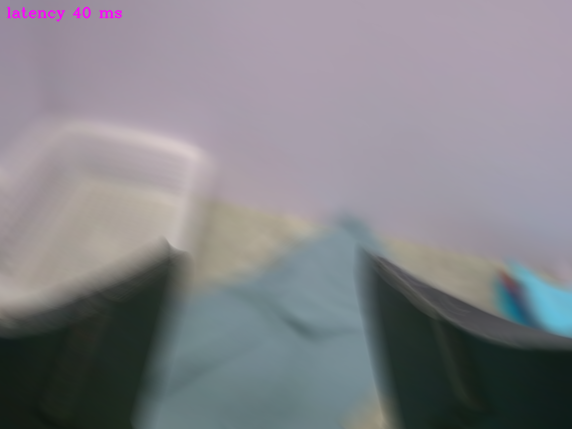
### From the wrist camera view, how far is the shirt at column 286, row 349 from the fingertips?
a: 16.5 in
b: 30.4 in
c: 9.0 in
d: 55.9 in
a: 16.5 in

